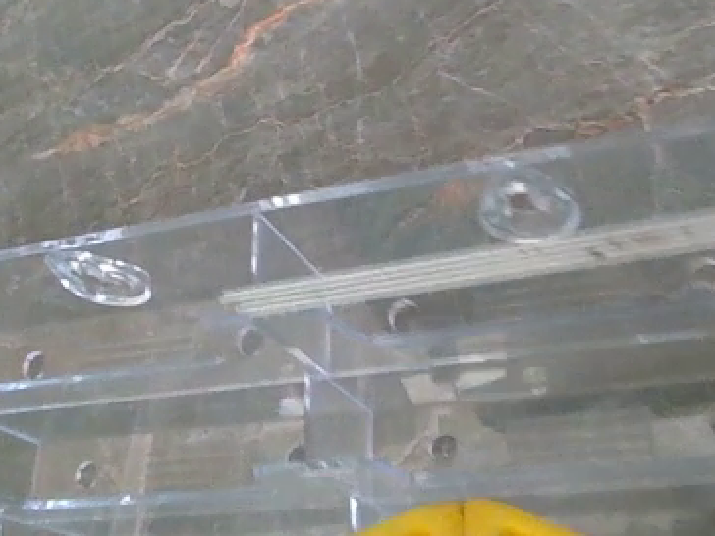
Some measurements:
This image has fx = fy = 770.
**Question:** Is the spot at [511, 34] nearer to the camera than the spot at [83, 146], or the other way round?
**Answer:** The spot at [511, 34].

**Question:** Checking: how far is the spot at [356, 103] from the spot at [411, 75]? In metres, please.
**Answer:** 0.022 metres.

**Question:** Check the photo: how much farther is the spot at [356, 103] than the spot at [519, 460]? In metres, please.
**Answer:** 0.069 metres.

